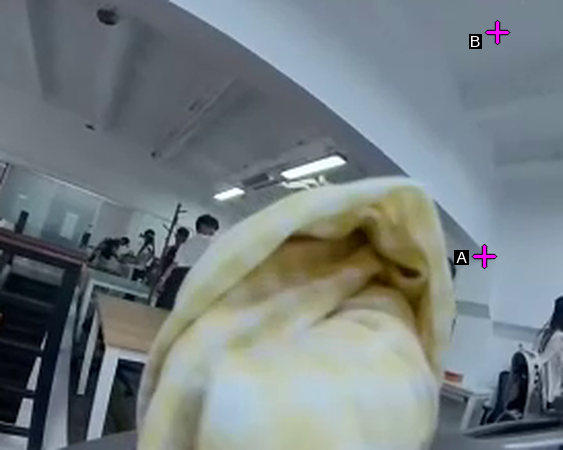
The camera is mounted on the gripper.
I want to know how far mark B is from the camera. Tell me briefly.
6.8 ft.
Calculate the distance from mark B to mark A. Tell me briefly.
Estimated: 7.1 ft.
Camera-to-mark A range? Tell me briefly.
Depth: 9.9 ft.
